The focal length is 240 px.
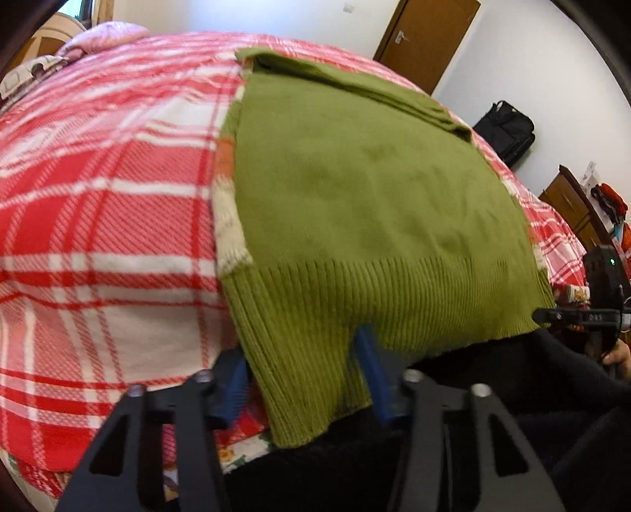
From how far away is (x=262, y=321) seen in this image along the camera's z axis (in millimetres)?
84

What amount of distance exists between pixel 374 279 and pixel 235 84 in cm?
22.1

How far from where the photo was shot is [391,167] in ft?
0.520

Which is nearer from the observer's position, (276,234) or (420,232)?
(276,234)

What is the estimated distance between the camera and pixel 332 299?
0.098m

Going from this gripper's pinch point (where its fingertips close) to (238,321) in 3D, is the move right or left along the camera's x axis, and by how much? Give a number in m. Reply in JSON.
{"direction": "left", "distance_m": 0.024}

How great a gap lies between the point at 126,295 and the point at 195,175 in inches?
2.38

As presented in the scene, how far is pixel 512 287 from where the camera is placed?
0.169 m

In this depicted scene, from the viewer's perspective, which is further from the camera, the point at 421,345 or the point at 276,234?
the point at 421,345

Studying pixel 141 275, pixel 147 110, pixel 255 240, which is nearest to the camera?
pixel 141 275

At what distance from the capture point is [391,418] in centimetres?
6.0

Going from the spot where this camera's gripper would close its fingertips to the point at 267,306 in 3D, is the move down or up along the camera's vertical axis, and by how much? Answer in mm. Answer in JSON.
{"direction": "up", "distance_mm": 21}

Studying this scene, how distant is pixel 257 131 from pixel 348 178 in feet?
0.206

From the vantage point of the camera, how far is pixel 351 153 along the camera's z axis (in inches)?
5.89

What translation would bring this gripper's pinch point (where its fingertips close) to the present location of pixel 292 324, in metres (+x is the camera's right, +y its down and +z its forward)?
(-0.006, -0.014, -0.040)

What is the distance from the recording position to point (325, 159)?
134 millimetres

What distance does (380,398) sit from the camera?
68 millimetres

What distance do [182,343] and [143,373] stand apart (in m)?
0.022

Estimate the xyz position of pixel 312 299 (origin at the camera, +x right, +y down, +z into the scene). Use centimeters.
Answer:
(0.2, 1.2, 9.5)

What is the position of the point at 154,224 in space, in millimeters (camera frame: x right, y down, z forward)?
(-59, -17, 78)

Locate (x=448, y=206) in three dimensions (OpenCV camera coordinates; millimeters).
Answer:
(110, -49, 163)

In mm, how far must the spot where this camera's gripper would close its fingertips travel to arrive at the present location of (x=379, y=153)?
140

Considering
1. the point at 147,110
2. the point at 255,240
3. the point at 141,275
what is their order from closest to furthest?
the point at 141,275
the point at 255,240
the point at 147,110

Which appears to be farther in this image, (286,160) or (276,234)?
(286,160)

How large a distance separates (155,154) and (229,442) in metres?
0.138

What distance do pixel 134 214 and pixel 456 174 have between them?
0.274m

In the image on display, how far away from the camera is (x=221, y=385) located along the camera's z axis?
69 mm
